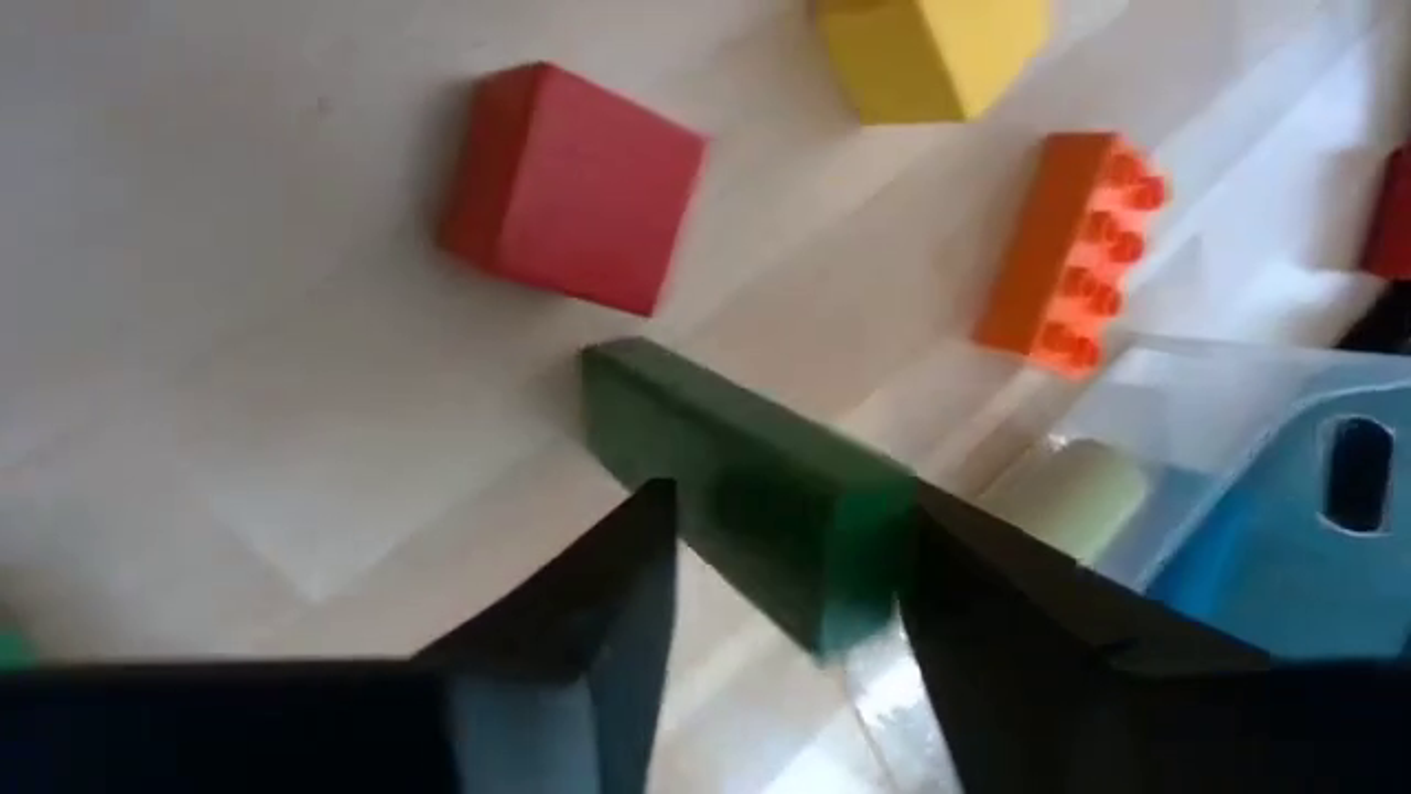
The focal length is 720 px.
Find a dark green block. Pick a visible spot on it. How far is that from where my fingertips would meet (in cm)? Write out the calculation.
Where the fingertips would meet: at (778, 521), depth ≈ 10.9 cm
Dark green block: at (796, 499), depth ≈ 8.6 cm
Forward = object depth - fingertip depth = 8.6 - 10.9 = -2.3 cm
Right of the fingertips ≈ 0.0 cm
Down from the fingertips ≈ -0.7 cm
Straight-line distance = sqrt(forward^2 + right^2 + down^2) = sqrt((-2.3)^2 + 0.0^2 + (-0.7)^2) = 2.4 cm
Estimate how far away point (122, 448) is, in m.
0.107
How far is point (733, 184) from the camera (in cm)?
15.3
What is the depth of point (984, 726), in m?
0.073
